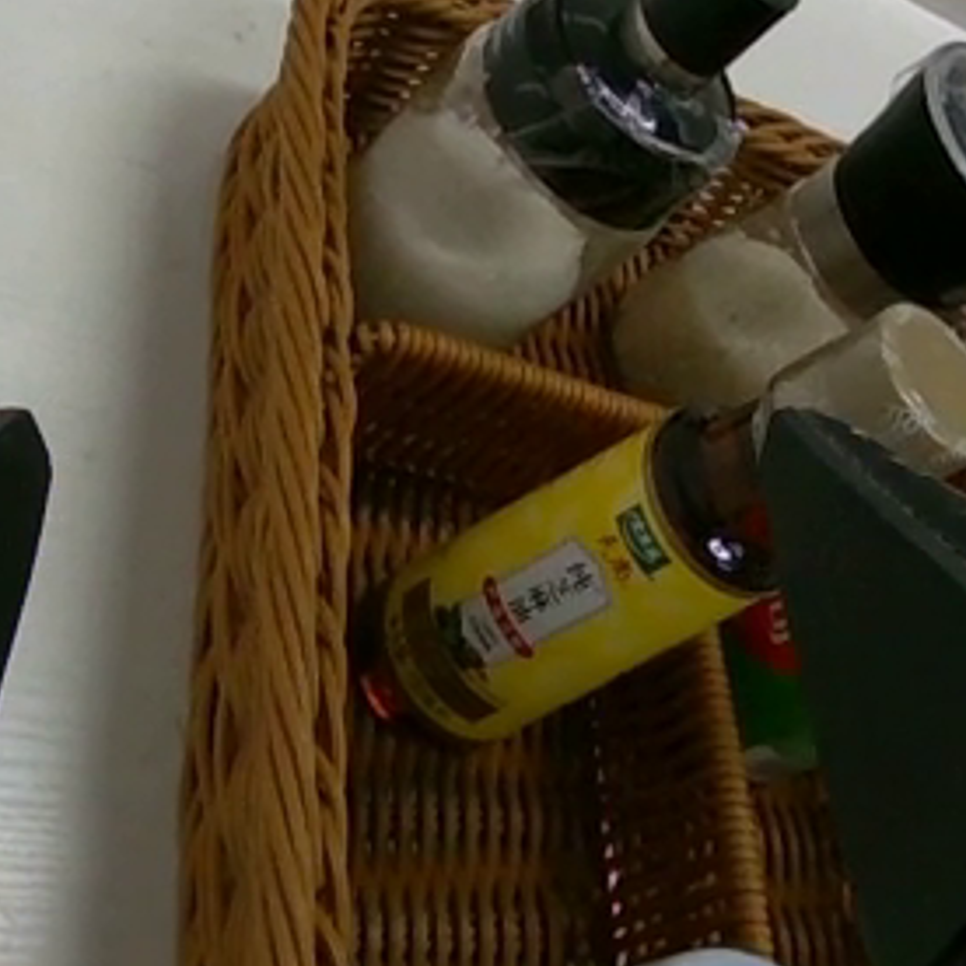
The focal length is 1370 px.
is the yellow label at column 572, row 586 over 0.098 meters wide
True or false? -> False.
